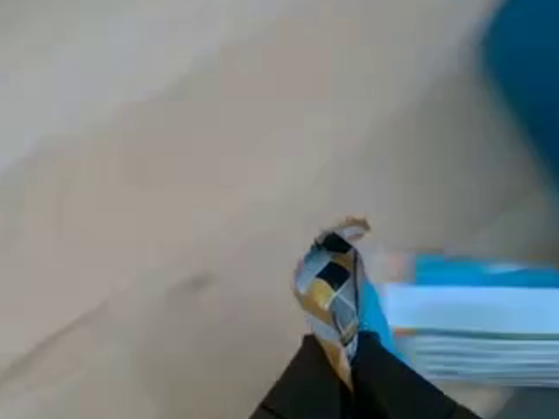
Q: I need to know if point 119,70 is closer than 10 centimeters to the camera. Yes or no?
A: No
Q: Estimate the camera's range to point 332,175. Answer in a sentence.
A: That's 18.6 centimeters.
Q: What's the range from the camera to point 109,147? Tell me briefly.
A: 17.8 centimeters from the camera.
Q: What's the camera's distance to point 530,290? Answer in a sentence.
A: That's 16.5 centimeters.
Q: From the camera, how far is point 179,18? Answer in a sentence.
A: It's roughly 19.4 centimeters from the lens.
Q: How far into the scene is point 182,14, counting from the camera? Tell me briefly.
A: Maybe 19.5 centimeters.
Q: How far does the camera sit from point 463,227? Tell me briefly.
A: About 18.8 centimeters.
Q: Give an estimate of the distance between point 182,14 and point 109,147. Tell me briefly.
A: Roughly 5.3 centimeters in a straight line.
